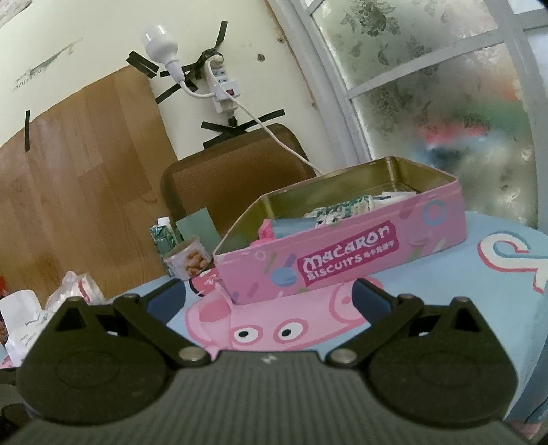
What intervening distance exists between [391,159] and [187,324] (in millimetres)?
467

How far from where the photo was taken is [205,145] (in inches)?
23.03

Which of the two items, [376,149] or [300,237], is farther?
[376,149]

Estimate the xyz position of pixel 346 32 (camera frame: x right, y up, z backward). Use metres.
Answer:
(0.189, 0.441, -0.465)

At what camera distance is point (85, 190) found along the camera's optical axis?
1.617 feet

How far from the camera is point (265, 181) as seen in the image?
607 millimetres

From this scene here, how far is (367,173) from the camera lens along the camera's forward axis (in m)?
0.500

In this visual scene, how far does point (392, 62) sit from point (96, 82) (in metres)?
0.699

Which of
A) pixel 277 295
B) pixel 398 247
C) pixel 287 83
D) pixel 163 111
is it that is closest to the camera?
pixel 398 247

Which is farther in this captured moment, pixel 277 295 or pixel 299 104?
pixel 299 104

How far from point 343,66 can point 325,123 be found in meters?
0.174

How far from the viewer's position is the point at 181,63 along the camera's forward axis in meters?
0.541

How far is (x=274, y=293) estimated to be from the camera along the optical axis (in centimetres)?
26.5

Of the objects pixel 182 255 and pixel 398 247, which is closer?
pixel 398 247

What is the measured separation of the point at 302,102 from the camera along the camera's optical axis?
65.0 cm

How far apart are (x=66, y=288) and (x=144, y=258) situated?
0.220 m

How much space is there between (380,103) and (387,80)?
6.8 centimetres

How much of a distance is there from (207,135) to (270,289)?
450 millimetres

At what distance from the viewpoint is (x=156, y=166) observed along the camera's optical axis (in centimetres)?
54.7

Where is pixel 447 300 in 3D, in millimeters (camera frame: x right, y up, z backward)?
(143, -68, -155)

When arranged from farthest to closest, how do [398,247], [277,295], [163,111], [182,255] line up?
1. [163,111]
2. [182,255]
3. [277,295]
4. [398,247]

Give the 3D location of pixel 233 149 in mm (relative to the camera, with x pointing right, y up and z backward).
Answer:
(-82, 155, -583)

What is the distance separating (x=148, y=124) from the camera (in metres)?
0.519
